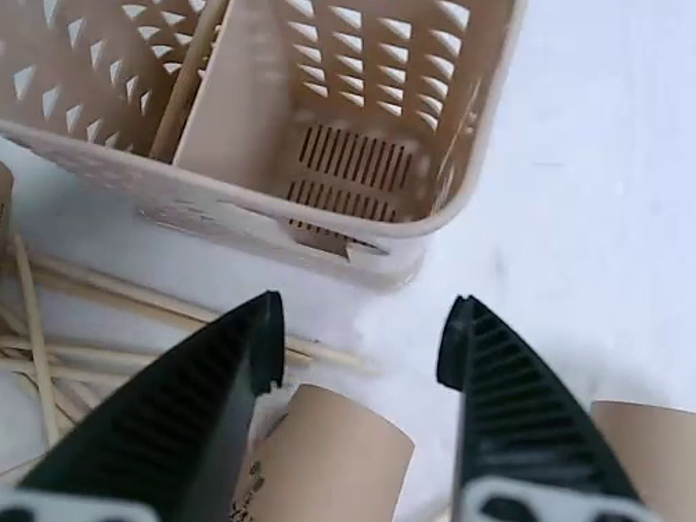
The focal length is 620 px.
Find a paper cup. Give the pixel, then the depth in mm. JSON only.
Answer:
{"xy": [323, 481], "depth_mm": 229}

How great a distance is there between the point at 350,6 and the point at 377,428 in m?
0.154

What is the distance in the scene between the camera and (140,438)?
0.301ft

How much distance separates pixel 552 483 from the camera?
8.5 cm

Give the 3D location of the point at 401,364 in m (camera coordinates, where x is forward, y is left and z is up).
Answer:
(0.291, -0.025, -0.048)

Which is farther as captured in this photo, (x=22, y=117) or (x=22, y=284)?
(x=22, y=284)

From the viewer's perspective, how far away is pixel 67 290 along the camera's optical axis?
306mm

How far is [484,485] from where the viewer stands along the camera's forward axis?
8.4cm

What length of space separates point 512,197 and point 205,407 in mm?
231

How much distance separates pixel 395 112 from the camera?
0.935 feet

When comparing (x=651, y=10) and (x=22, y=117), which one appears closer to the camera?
(x=22, y=117)

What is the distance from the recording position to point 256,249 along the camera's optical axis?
302 millimetres

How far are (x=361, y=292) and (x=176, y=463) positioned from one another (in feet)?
0.696

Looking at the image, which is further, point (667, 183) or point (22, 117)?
point (667, 183)

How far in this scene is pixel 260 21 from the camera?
22.2 centimetres

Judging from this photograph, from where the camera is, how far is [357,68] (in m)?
0.255

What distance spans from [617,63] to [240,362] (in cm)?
27.1

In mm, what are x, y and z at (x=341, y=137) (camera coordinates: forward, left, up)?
(309, 3, 61)

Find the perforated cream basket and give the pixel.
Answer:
(213,86)
